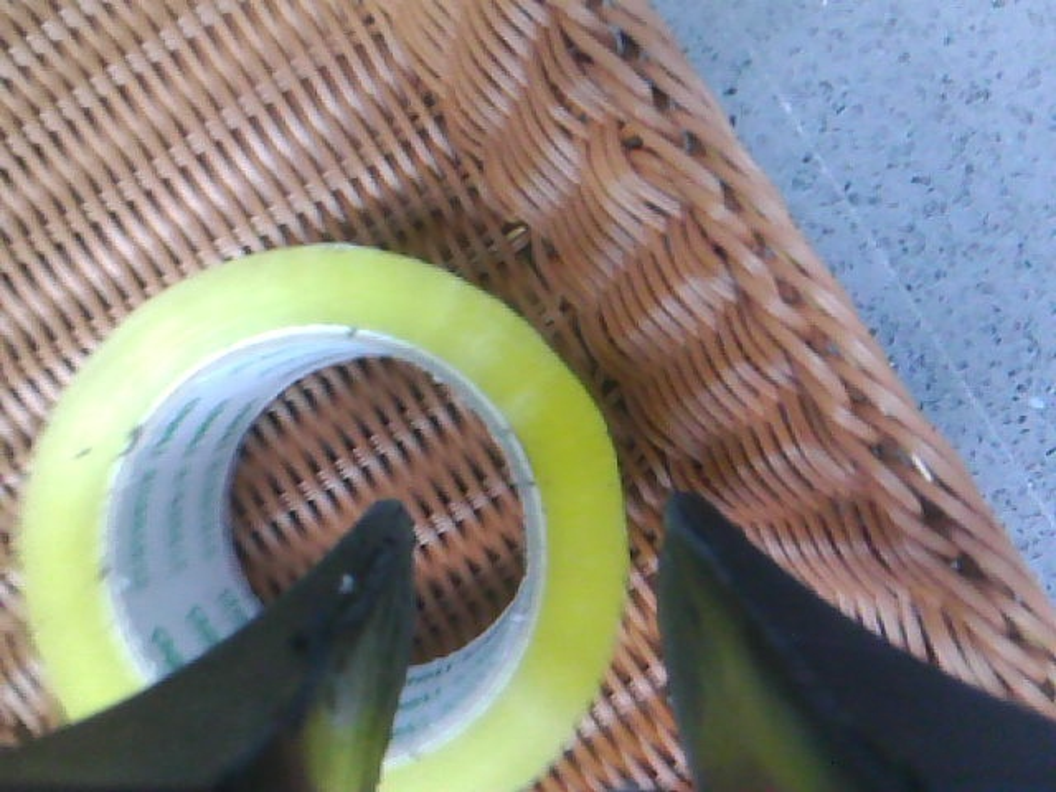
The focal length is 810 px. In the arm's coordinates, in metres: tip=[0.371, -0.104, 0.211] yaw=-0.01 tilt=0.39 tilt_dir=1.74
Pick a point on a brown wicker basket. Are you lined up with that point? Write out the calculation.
Brown wicker basket: at (537, 147)
Going straight down, the gripper lands at: (534, 550)
Gap right in the picture ≈ -0.003 m
Gap up in the picture ≈ 0.082 m
Picture right, in the arm's axes = (cos(yaw), sin(yaw)) = (cos(-0.01), sin(-0.01)) = (1.000, -0.010)
Picture up, in the arm's axes = (-sin(yaw), cos(yaw)) = (0.010, 1.000)
Move = gap right × picture right + gap up × picture up = -0.003 × (1.000, -0.010) + 0.082 × (0.010, 1.000) = (-0.002, 0.082) m
Target = tip + move = (0.371, -0.104) + (-0.002, 0.082) = (0.369, -0.022) m
Distance to move = √((-0.002)² + 0.082²) = 0.082 m
Lined up (within 0.02 m)? 0.082 ≥ 0.02, so no
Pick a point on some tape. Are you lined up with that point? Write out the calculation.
Tape: at (134, 586)
Going straight down, the gripper lands at: (534, 550)
Gap right in the picture ≈ -0.075 m
Gap up in the picture ≈ -0.011 m
Picture right, in the arm's axes = (cos(yaw), sin(yaw)) = (cos(-0.01), sin(-0.01)) = (1.000, -0.010)
Picture up, in the arm's axes = (-sin(yaw), cos(yaw)) = (0.010, 1.000)
Move = gap right × picture right + gap up × picture up = -0.075 × (1.000, -0.010) + (-0.011) × (0.010, 1.000) = (-0.075, -0.010) m
Target = tip + move = (0.371, -0.104) + (-0.075, -0.010) = (0.296, -0.114) m
Distance to move = √((-0.075)² + (-0.010)²) = 0.076 m
Lined up (within 0.02 m)? 0.076 ≥ 0.02, so no
